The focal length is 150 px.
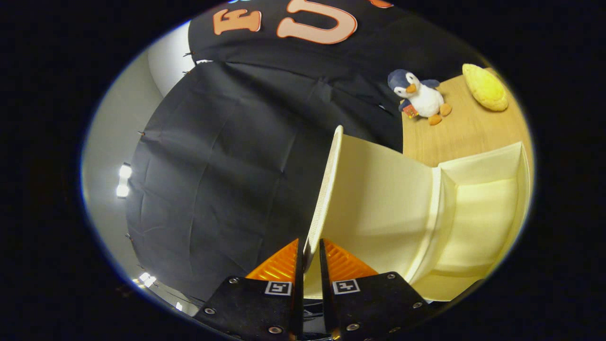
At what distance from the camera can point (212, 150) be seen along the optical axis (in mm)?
648

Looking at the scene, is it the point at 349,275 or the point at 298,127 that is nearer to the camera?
the point at 349,275

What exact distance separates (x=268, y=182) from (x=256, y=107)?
0.442 m

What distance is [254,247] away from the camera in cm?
68.9

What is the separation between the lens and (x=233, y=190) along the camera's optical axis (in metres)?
0.671

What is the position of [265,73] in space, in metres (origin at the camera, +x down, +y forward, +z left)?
(-0.631, 0.626, 0.228)

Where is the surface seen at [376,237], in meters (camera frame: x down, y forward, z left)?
(0.085, 0.163, -0.083)

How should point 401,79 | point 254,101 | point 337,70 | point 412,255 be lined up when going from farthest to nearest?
1. point 254,101
2. point 337,70
3. point 401,79
4. point 412,255

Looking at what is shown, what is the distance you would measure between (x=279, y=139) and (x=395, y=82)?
580mm

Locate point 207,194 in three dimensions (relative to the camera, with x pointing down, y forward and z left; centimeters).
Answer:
(10.1, 63.2, 48.8)

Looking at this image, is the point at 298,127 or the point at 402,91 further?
the point at 298,127

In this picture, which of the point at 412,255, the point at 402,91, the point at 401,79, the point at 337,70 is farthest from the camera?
the point at 337,70

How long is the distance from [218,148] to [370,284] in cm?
79.2

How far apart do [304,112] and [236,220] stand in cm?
71.6

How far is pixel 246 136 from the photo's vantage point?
0.694m

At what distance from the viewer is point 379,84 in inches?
23.35

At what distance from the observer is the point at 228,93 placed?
64.1 cm

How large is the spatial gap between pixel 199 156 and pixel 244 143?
0.250 meters

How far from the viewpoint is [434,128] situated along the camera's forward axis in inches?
13.98

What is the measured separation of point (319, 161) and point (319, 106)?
1.118ft

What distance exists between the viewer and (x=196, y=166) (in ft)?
2.047

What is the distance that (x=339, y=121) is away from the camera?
0.795m

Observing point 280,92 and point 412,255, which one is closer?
point 412,255
